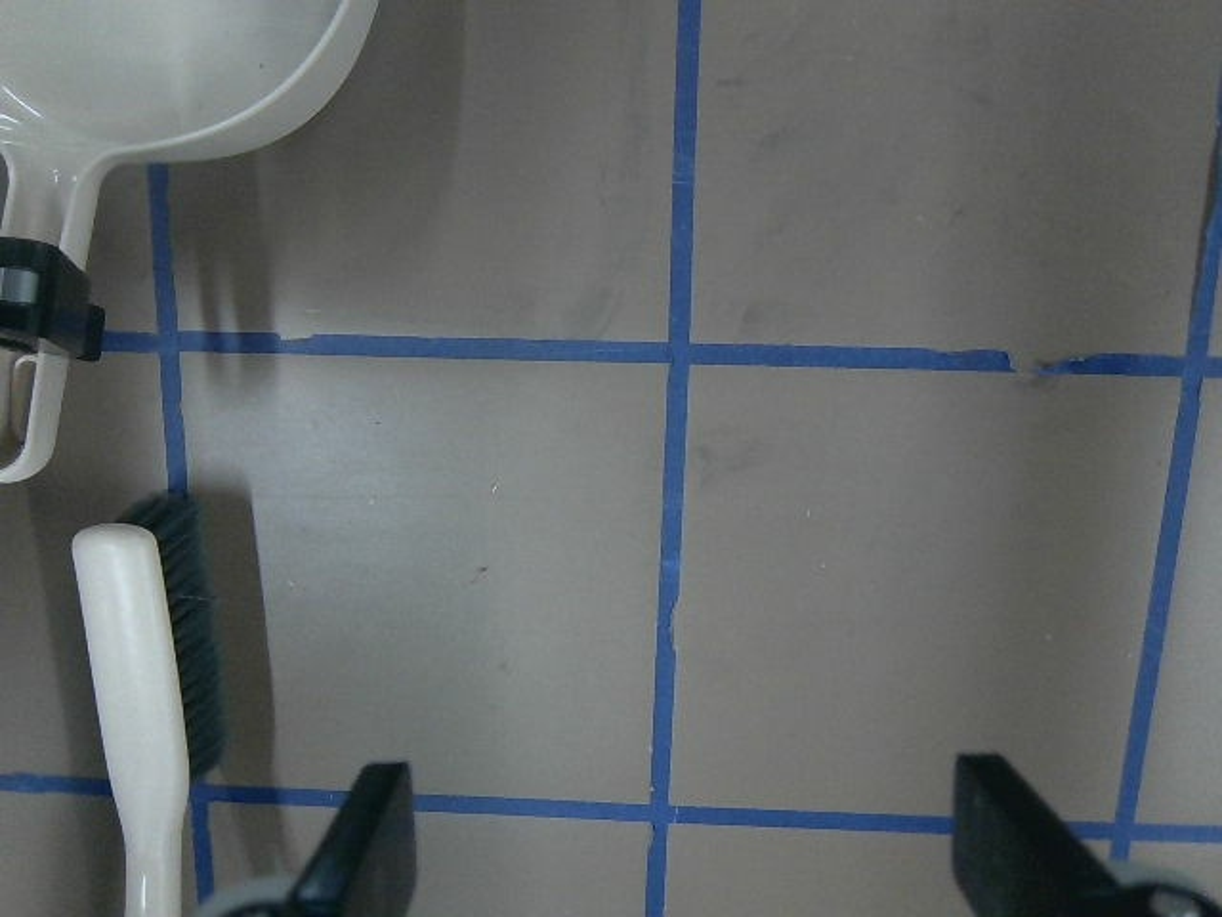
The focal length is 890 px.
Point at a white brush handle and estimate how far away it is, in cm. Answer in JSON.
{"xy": [121, 583], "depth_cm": 39.2}
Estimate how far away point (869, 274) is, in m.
0.409
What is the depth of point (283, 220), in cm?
41.5
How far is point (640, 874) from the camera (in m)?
0.474
